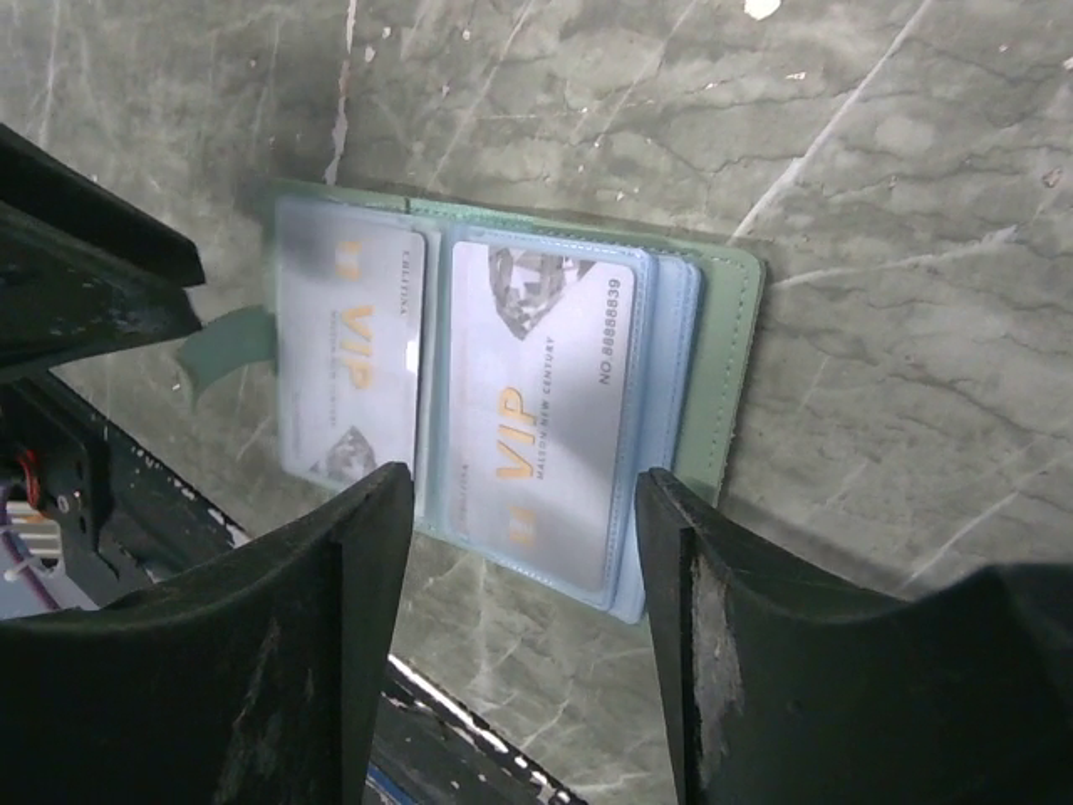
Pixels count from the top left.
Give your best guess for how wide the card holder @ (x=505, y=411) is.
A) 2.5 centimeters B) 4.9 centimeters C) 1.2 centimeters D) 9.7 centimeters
D

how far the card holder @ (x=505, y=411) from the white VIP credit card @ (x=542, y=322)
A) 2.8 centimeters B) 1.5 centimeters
A

